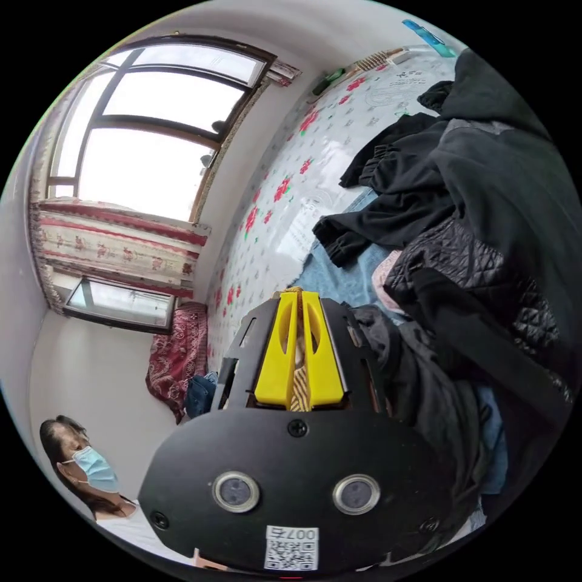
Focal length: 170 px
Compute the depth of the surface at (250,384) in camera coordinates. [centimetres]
6 cm.
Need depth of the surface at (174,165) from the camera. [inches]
Close to 40 in.
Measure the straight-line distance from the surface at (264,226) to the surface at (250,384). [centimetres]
Looks like 89 cm.
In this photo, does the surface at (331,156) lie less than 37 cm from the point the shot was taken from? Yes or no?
No
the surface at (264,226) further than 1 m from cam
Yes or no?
No
